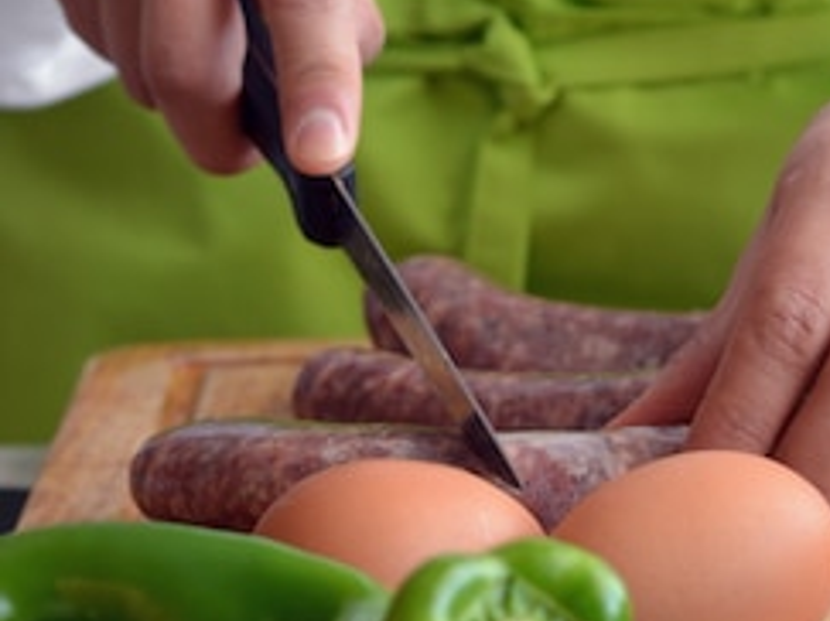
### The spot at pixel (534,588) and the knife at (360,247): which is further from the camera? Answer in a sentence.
In this photo, of the spot at pixel (534,588) and the knife at (360,247), the more distant one is the knife at (360,247).

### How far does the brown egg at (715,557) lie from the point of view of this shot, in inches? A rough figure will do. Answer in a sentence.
The range from the camera to the brown egg at (715,557) is 36 inches.

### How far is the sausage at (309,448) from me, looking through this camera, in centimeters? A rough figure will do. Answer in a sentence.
The z-distance from the camera to the sausage at (309,448) is 99 centimeters.

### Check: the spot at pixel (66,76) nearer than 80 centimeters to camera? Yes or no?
No

